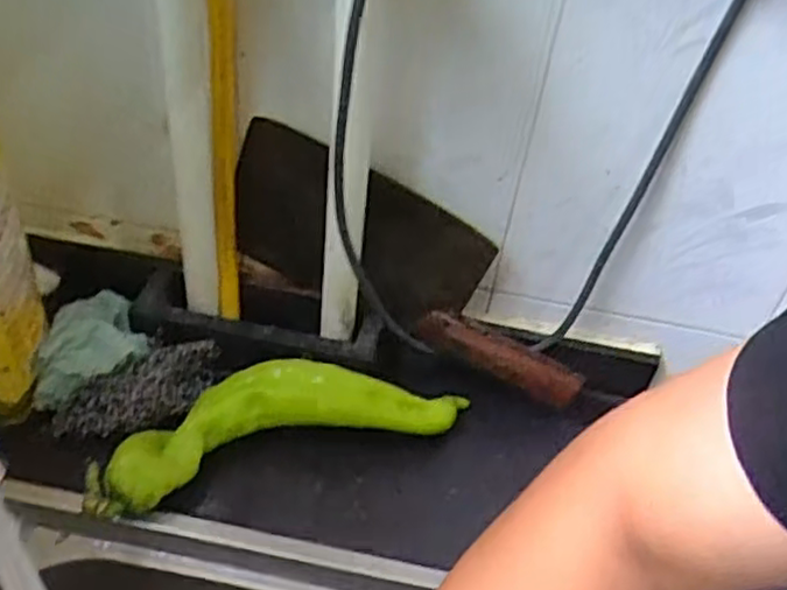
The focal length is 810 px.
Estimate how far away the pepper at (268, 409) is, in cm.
56.8
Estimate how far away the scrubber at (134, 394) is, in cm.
57.7
